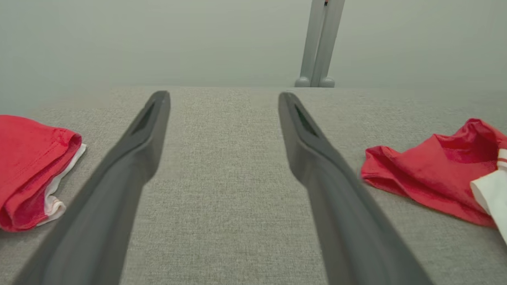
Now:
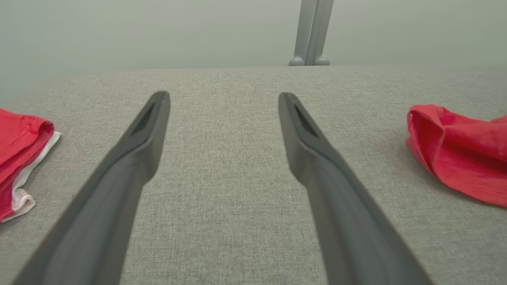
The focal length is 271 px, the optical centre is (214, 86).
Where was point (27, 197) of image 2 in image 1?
[59, 203]
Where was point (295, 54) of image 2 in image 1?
[301, 74]
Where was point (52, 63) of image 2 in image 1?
[67, 75]
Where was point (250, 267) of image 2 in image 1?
[263, 273]
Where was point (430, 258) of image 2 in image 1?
[426, 271]
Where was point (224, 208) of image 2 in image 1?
[239, 220]
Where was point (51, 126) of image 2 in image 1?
[79, 138]
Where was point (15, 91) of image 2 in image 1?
[29, 100]
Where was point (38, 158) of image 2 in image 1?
[68, 168]
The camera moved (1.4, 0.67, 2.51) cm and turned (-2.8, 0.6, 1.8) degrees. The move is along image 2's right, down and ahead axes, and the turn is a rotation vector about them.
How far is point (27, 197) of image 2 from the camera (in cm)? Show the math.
In image 1: (59, 203)
Lens distortion: small
Corrected for the turn = (59, 203) rotated by (2.8, -0.6, -1.8) degrees = (62, 193)
Disparity in x = 62 - 27 = 35 px
Pixels from centre = 62 - 214 = -152 px
Depth = (focal length * move right - pixels from centre * move ahead) / disparity = (271 * 1.4 - (-152) * 2.51) / 35 = (379.4 - (-381.52)) / 35 = 760.92 / 35 = 21.7 cm
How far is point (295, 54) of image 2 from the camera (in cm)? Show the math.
In image 1: (301, 74)
Lens distortion: small
Corrected for the turn = (301, 74) rotated by (2.8, -0.6, -1.8) degrees = (298, 58)
Disparity in y = 58 - 54 = 4 px, too small to triangulate
Depth by eye ~ 70.7 cm
